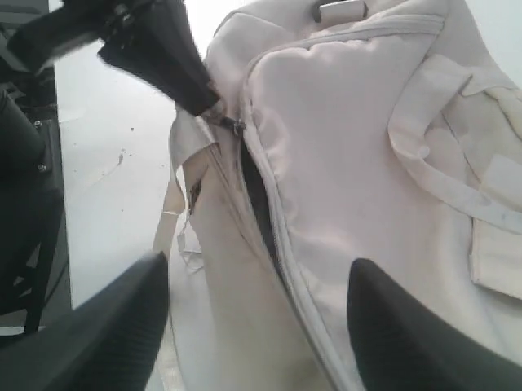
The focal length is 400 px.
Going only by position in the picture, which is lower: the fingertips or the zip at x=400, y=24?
the fingertips
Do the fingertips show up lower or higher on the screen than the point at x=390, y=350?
higher
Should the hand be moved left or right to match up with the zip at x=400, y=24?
right
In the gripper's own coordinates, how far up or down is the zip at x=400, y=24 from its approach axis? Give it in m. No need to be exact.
0.07 m up
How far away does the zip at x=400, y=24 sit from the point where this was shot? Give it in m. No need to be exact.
about 0.35 m
